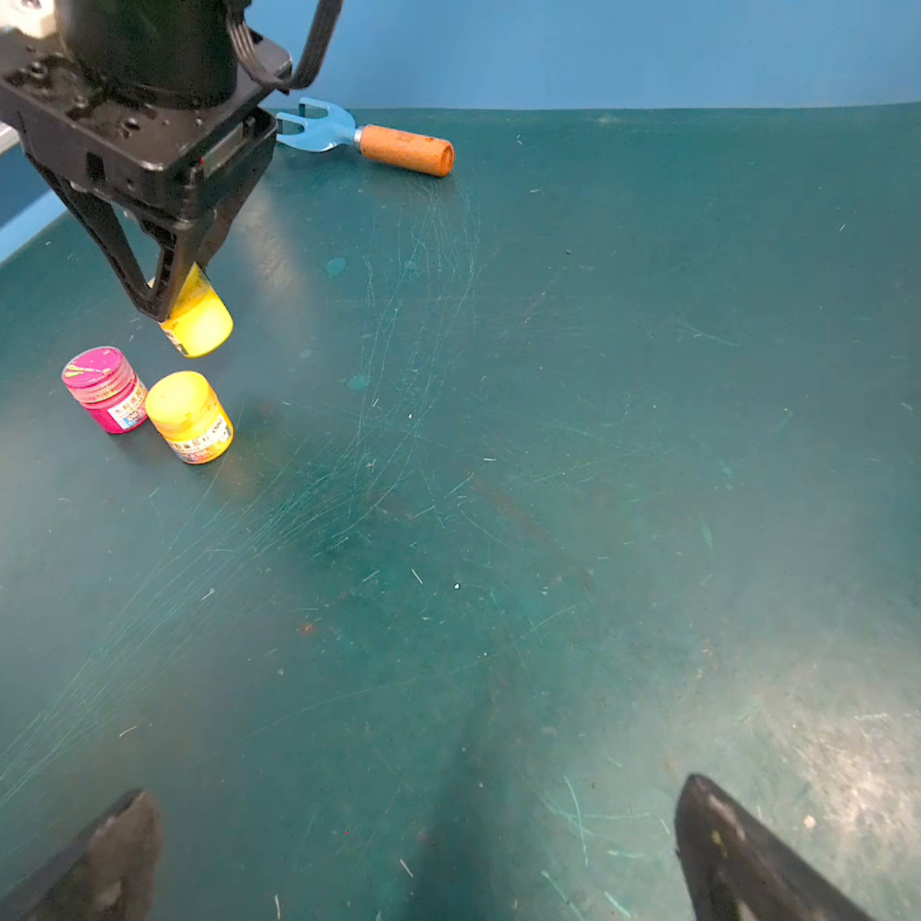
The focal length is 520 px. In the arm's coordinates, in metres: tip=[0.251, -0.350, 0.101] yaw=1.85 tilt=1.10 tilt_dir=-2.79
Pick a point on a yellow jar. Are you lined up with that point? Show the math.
Yellow jar: at (184, 410)
Spot straight below the gripper: (453, 841)
Error right in the picture ≈ -0.118 m
Error up in the picture ≈ 0.162 m
Picture right, in the arm's axes = (cos(yaw), sin(yaw)) = (cos(1.85), sin(1.85)) = (-0.276, 0.961)
Picture up, in the arm's axes = (-sin(yaw), cos(yaw)) = (-0.961, -0.276)
Move = error right × picture right + error up × picture up = -0.118 × (-0.276, 0.961) + 0.162 × (-0.961, -0.276) = (-0.123, -0.158) m
Target = tip + move = (0.251, -0.350) + (-0.123, -0.158) = (0.128, -0.508) m
Length of the move = √((-0.123)² + (-0.158)²) = 0.200 m
Lined up (within 0.02 m)? 0.200 ≥ 0.02, so no
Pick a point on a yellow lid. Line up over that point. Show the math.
Yellow lid: at (199, 328)
Spot straight below the gripper: (453, 841)
Error right in the picture ≈ -0.109 m
Error up in the picture ≈ 0.196 m
Picture right, in the arm's axes = (cos(yaw), sin(yaw)) = (cos(1.85), sin(1.85)) = (-0.276, 0.961)
Picture up, in the arm's axes = (-sin(yaw), cos(yaw)) = (-0.961, -0.276)
Move = error right × picture right + error up × picture up = -0.109 × (-0.276, 0.961) + 0.196 × (-0.961, -0.276) = (-0.158, -0.159) m
Target = tip + move = (0.251, -0.350) + (-0.158, -0.159) = (0.093, -0.509) m
Length of the move = √((-0.158)² + (-0.159)²) = 0.224 m
Lined up to begin with (within 0.02 m)? 0.224 ≥ 0.02, so no
